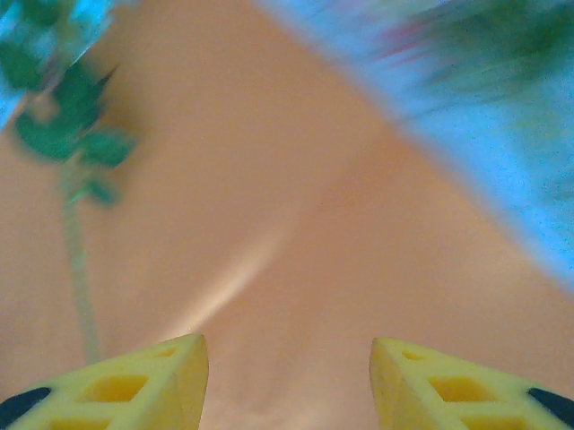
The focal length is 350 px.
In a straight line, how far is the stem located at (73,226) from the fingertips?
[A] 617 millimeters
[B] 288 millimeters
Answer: B
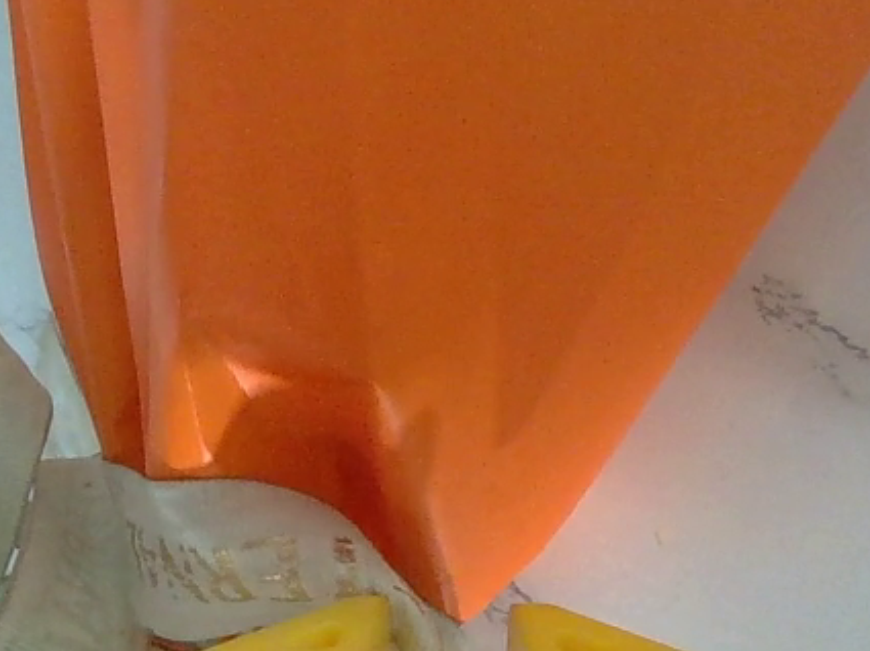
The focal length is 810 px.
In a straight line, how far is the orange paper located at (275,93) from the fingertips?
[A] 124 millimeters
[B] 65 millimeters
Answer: B
